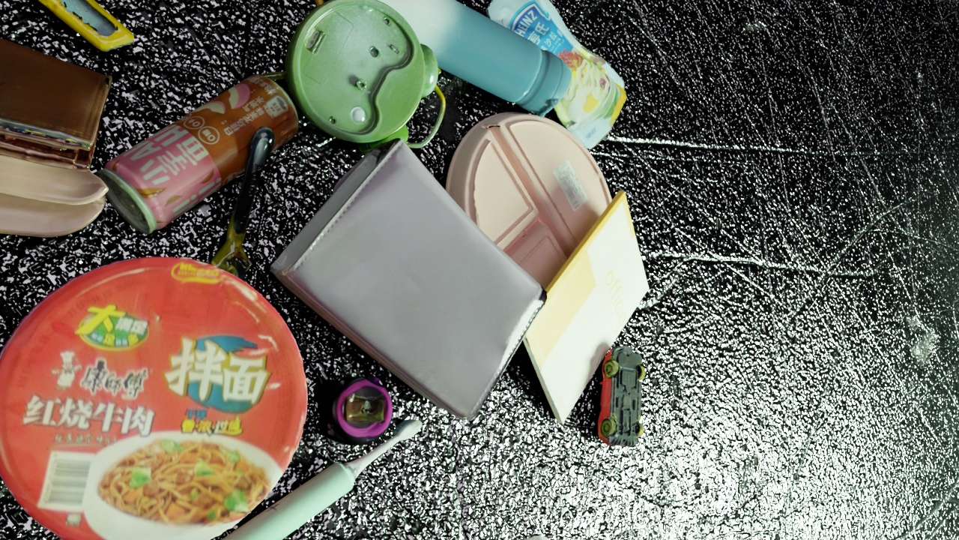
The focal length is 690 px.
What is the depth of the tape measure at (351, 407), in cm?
56.7
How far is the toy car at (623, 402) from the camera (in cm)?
73.7
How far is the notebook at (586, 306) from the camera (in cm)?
71.1
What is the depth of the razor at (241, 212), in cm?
52.9
